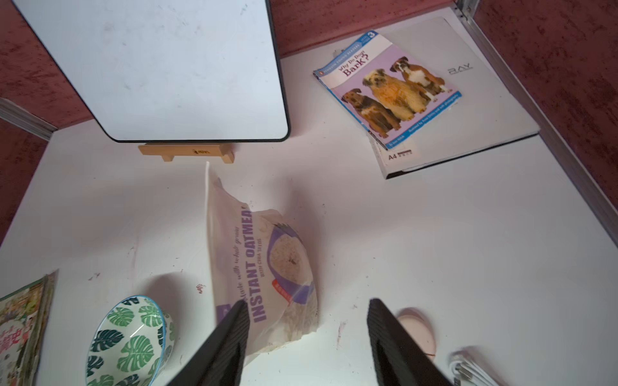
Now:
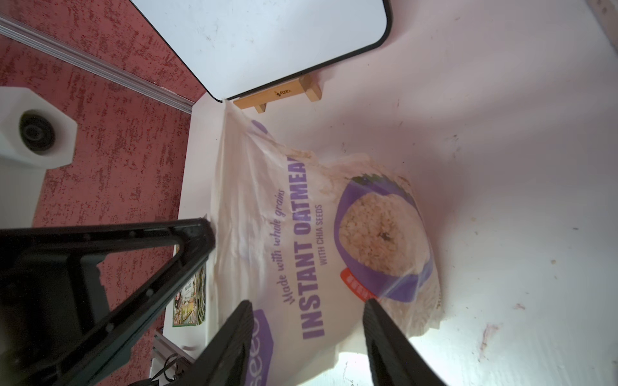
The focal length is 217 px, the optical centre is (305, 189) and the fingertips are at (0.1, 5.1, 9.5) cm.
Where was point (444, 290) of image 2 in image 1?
[318, 303]
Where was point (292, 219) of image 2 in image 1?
[244, 246]
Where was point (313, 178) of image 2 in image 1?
[255, 221]
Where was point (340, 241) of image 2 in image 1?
[270, 262]
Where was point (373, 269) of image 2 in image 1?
[288, 280]
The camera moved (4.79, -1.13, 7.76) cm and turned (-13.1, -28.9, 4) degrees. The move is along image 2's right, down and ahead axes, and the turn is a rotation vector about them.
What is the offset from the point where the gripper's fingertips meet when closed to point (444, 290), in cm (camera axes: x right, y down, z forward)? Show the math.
In image 1: (318, 303)
Lens distortion: small, but non-square pixels can throw off triangulation
Estimated depth ≈ 20.7 cm
Right of the camera ≈ 13.3 cm
Down from the camera ≈ 9.0 cm
From the fingertips = (right, down, depth) - fingertips = (13.3, 9.0, 20.7) - (0.1, 5.1, 9.5) = (13.2, 3.9, 11.2) cm
Between the fingers? no
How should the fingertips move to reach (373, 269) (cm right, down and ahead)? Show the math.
In image 1: (288, 280)
Lens distortion: small, but non-square pixels can throw off triangulation
Estimated depth ≈ 12.9 cm
Right of the camera ≈ 4.1 cm
Down from the camera ≈ 4.5 cm
From the fingertips = (right, down, depth) - fingertips = (4.1, 4.5, 12.9) - (0.1, 5.1, 9.5) = (4.0, -0.6, 3.4) cm
Between the fingers? no
